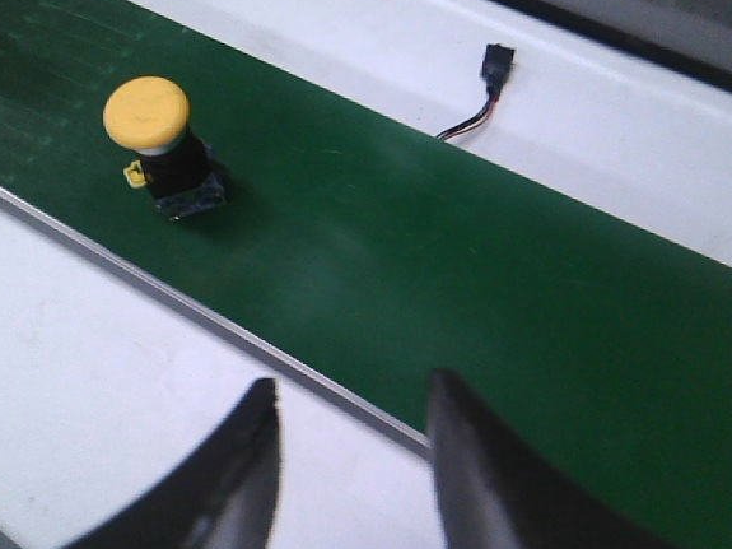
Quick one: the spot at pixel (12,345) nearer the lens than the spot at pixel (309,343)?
no
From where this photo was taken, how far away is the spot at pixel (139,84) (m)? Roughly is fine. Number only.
0.28
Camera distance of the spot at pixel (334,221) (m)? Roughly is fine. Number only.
0.33
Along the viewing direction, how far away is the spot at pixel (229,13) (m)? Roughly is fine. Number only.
0.48
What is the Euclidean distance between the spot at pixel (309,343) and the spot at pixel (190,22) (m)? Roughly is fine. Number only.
0.30
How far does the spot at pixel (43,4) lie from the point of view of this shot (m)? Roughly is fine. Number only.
0.40
